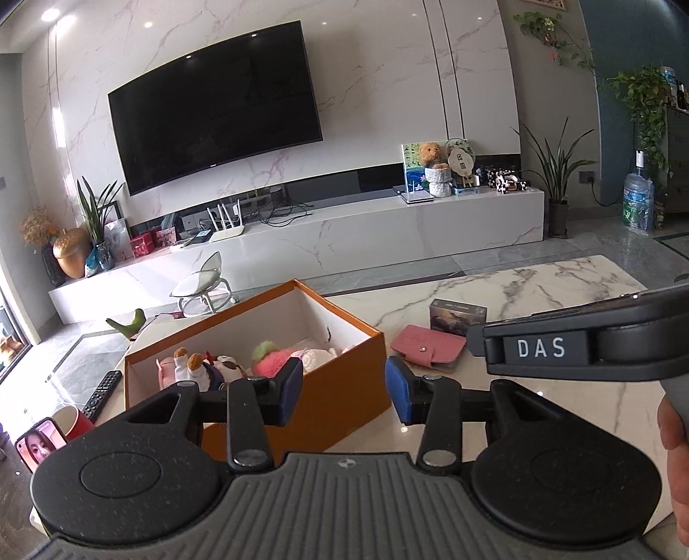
Comparing the small dark card box near (459, 317) with the open orange box near (340, 388), the nearer to the camera is the open orange box.
Comparing the remote near (101, 392) with the spot at pixel (574, 113), the nearer to the camera is the remote near (101, 392).
Comparing the spot at pixel (240, 97) with the pink wallet near (429, 347), the nearer to the camera is the pink wallet near (429, 347).
Comparing the spot at pixel (497, 317) with the spot at pixel (164, 50), the nearer to the camera is the spot at pixel (497, 317).
